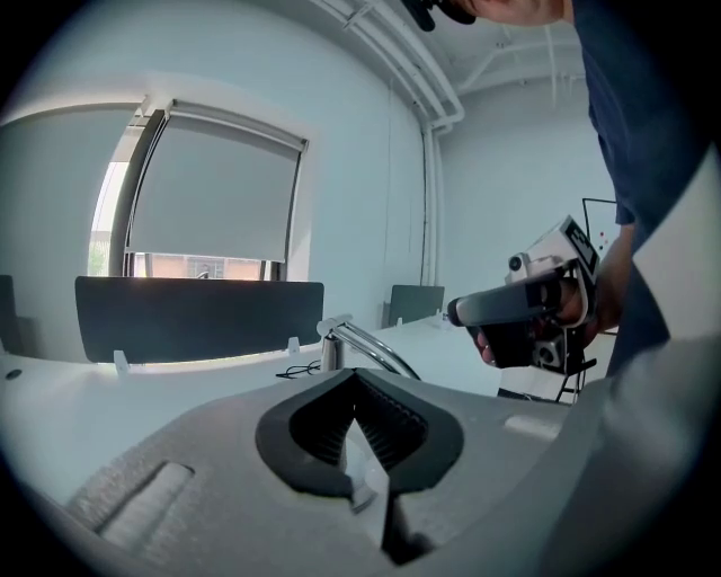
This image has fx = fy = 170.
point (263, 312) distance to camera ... 19.5 inches
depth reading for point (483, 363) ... 20.8 inches
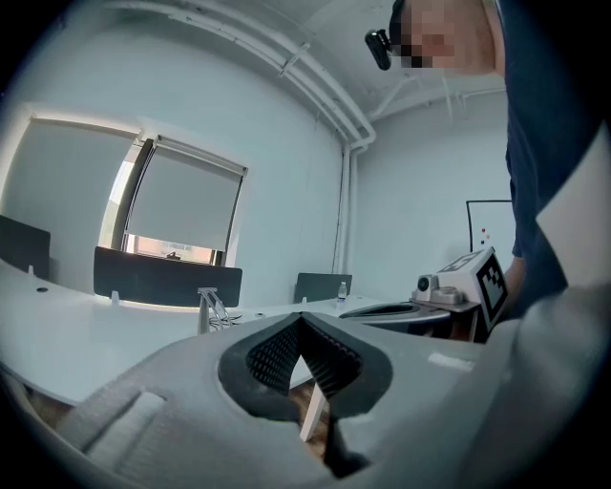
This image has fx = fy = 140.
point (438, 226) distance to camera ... 43.8 inches
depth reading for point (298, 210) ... 48.6 inches
